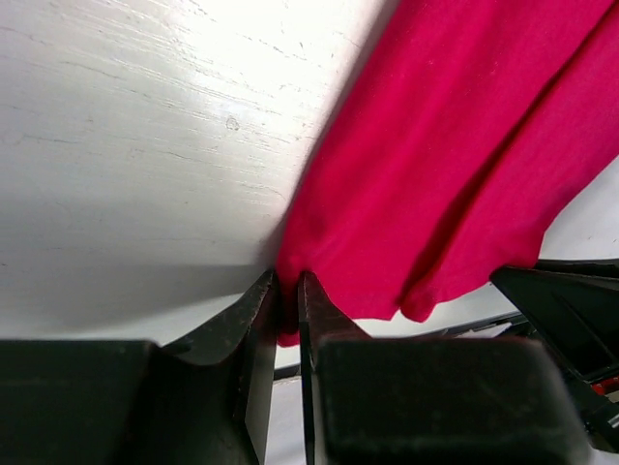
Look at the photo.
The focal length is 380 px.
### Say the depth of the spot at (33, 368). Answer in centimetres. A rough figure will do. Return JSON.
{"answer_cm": 3}

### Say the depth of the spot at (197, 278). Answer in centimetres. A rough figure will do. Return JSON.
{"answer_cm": 13}

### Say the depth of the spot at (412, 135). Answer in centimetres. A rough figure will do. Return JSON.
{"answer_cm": 12}

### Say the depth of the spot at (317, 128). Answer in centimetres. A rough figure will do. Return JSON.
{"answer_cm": 11}

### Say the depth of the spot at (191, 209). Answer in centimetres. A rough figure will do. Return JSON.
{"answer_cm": 11}

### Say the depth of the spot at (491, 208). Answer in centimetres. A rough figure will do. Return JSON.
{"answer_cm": 19}

